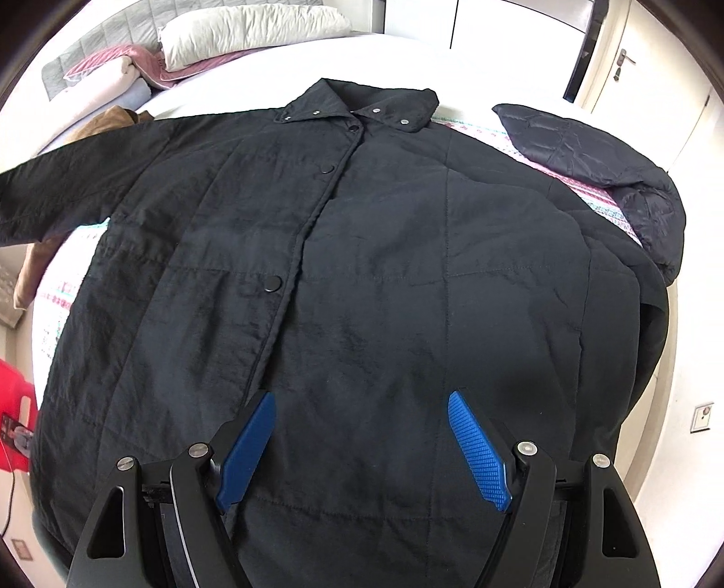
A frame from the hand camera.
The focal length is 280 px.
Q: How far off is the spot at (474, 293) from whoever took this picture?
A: About 18.4 centimetres
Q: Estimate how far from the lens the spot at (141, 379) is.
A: About 16.8 centimetres
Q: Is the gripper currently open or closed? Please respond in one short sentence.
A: The gripper is open.
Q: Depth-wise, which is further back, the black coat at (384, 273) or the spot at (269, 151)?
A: The spot at (269, 151)
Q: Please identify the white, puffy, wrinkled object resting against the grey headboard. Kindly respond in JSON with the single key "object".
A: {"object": "pillow"}
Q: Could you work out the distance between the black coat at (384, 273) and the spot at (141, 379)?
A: About 22.1 centimetres
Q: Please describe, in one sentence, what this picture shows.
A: A gripper with blue finger pads is positioned above a black coat with a snap-button front that is spread out on a bed, with pillows near the headboard and a white door in the background.
